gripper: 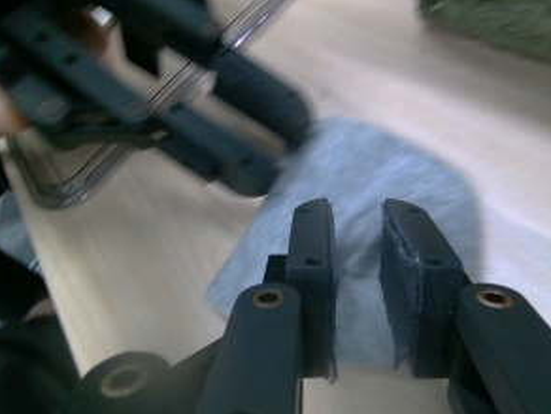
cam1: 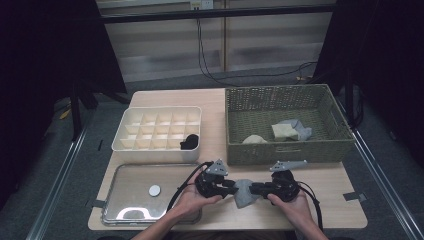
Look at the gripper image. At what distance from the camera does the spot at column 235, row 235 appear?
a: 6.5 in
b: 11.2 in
a: 6.5 in
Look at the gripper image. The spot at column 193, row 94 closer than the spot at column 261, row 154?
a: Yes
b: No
b: No
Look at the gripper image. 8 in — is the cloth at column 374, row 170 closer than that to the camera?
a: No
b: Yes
b: Yes
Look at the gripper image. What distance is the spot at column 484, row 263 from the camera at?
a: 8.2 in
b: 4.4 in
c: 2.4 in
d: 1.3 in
b: 4.4 in
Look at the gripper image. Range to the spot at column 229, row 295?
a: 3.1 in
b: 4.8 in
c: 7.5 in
b: 4.8 in
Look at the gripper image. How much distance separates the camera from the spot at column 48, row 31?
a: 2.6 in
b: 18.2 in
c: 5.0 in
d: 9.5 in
c: 5.0 in
